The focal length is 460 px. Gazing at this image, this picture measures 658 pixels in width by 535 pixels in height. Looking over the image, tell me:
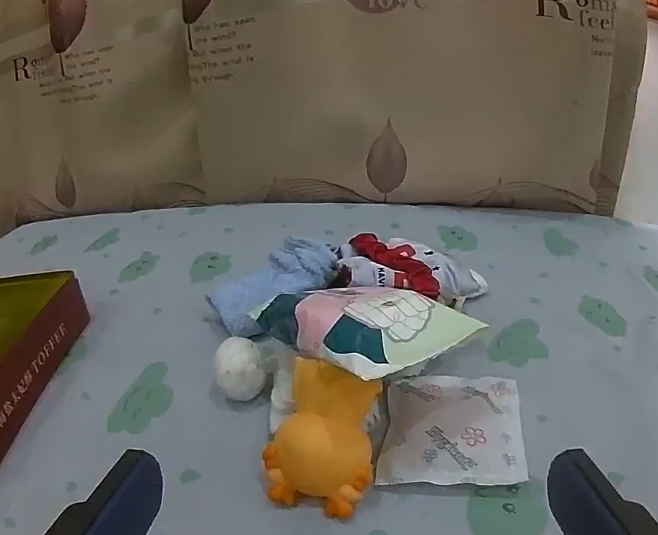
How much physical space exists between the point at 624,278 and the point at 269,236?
0.409 m

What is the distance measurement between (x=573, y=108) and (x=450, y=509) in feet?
1.540

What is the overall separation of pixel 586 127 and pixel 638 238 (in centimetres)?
16.5

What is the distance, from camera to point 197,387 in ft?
1.025

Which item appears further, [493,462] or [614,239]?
[614,239]

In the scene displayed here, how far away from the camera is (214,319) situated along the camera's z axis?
0.390 metres

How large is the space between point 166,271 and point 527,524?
1.388ft

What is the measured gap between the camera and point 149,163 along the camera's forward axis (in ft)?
2.065

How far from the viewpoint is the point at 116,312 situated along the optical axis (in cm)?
41.7

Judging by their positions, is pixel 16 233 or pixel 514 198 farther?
pixel 16 233

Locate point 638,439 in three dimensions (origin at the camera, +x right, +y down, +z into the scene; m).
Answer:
(0.200, 0.106, 0.232)

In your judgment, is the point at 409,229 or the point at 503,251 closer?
the point at 503,251

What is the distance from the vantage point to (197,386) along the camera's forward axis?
0.314 meters

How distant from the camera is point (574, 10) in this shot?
38.7 cm

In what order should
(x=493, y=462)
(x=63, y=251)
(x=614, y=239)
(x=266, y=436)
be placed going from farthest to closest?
(x=63, y=251) → (x=614, y=239) → (x=266, y=436) → (x=493, y=462)

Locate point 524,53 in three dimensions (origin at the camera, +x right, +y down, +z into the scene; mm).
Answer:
(217, -252, 452)

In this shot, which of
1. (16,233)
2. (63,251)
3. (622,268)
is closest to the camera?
(622,268)

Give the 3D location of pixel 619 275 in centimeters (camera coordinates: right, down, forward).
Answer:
(31.3, 0.1, 42.6)

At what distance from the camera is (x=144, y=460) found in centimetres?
9.3

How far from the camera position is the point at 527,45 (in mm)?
443

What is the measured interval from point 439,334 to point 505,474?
8.6 cm

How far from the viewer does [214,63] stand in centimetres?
51.6

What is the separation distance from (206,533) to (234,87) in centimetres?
49.6
